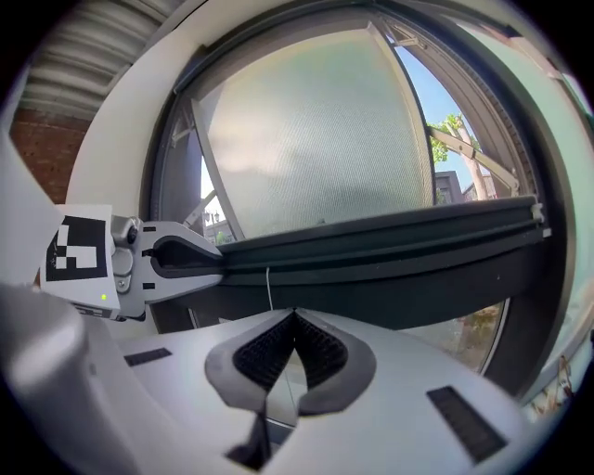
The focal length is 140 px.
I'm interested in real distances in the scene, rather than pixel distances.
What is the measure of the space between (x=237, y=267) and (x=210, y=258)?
0.126 ft

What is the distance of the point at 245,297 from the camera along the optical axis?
179 mm

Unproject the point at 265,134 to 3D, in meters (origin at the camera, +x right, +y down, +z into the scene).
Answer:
(-0.113, -0.375, 0.433)

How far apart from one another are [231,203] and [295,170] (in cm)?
32.7

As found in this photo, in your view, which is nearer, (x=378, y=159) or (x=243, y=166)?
(x=378, y=159)

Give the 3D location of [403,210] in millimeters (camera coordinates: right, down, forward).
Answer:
(364, -98, 409)

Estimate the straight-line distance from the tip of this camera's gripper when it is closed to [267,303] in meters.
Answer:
0.07

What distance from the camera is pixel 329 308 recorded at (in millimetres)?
147

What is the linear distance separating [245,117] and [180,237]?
1.762ft

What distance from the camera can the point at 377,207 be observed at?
1.425ft

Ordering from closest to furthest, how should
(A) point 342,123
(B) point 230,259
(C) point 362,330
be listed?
(C) point 362,330 < (B) point 230,259 < (A) point 342,123

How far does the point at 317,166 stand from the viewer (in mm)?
438

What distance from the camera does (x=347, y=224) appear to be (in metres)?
0.13

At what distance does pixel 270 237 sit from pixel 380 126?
484 mm

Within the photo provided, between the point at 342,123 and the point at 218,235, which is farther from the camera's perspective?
the point at 218,235

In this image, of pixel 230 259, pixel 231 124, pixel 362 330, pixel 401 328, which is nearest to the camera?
pixel 362 330

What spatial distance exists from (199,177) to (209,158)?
0.311 ft

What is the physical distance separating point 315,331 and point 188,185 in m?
0.63

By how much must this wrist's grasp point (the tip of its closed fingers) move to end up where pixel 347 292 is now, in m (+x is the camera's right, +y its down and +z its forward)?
(0.062, 0.006, 0.035)

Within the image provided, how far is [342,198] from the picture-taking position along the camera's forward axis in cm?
45.8

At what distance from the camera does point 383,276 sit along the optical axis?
0.376 feet

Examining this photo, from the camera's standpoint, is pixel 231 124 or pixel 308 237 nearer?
pixel 308 237

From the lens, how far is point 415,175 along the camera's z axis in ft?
1.16

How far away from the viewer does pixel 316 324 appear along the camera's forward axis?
7.8 centimetres

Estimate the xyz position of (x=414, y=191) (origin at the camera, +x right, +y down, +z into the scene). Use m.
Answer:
(0.391, -0.157, 0.374)

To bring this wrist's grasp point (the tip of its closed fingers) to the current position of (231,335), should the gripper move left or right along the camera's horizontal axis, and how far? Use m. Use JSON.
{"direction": "left", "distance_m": 0.027}

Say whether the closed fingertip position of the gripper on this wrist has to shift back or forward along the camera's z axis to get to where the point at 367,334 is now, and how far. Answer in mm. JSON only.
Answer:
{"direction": "back", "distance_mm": 45}
